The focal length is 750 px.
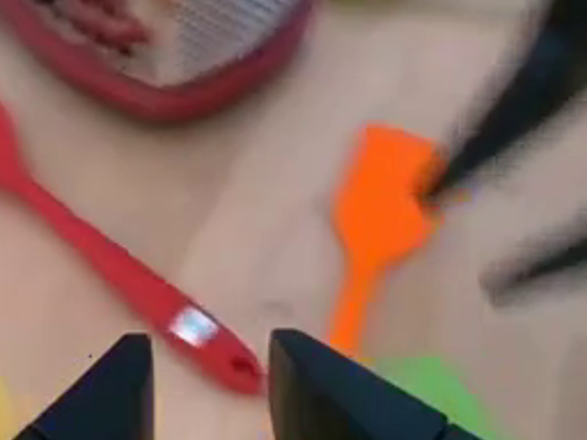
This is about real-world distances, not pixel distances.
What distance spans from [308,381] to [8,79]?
290mm

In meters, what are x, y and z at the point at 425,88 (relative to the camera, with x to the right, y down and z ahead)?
(0.056, -0.059, 0.350)

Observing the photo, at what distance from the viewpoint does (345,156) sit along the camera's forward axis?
0.325m

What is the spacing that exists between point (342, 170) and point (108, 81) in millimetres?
105

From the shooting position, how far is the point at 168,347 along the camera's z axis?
10.66 inches

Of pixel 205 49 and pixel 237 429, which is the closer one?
pixel 237 429

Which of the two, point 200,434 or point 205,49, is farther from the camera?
point 205,49

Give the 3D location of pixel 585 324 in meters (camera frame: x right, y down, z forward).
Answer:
(0.103, 0.038, 0.295)

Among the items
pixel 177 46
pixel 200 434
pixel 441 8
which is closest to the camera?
pixel 200 434

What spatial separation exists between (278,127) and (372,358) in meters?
0.110

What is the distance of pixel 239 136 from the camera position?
32.6 centimetres

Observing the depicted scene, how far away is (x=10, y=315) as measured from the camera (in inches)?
10.61

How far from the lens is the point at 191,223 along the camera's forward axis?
0.300 m

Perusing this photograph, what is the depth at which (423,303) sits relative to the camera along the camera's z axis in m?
0.292

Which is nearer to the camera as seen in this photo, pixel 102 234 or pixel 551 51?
pixel 551 51

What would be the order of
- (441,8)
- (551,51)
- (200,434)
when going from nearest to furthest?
1. (551,51)
2. (200,434)
3. (441,8)

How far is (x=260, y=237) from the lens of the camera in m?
0.300

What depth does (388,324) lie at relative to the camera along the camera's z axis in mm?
286

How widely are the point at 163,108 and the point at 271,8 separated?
6.2 centimetres

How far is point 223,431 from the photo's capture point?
257 millimetres

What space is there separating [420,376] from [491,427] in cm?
2.7

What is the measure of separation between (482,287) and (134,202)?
13.9 cm

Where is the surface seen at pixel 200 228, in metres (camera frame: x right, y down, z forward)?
(-0.038, 0.003, 0.299)
